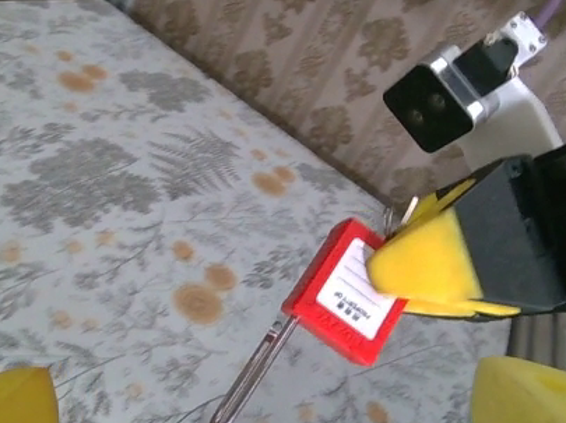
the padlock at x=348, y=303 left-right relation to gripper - Right.
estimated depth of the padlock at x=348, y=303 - 207 mm.
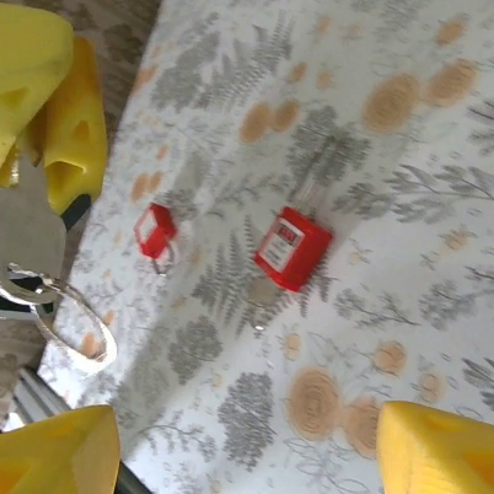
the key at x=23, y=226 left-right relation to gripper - Left.
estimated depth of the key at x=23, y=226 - 100 mm.
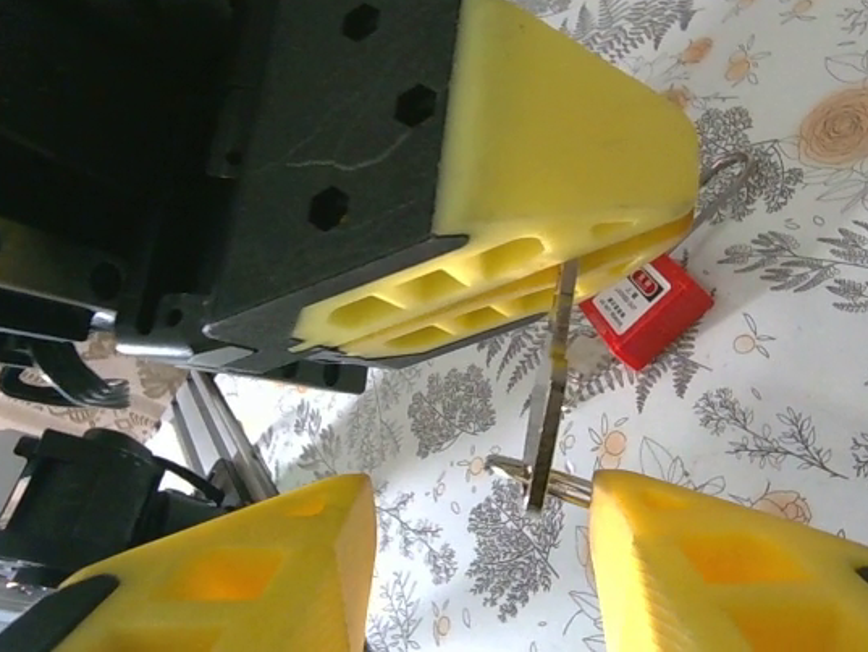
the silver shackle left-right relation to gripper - Right.
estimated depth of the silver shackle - 295 mm.
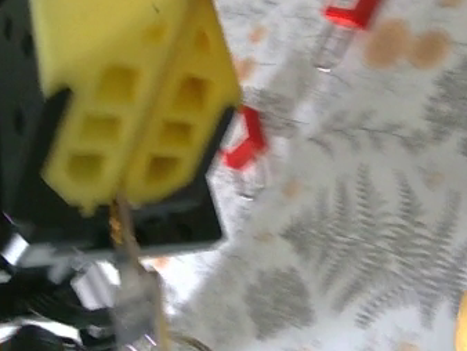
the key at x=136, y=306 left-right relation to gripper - Left.
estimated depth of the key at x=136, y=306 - 127 mm.
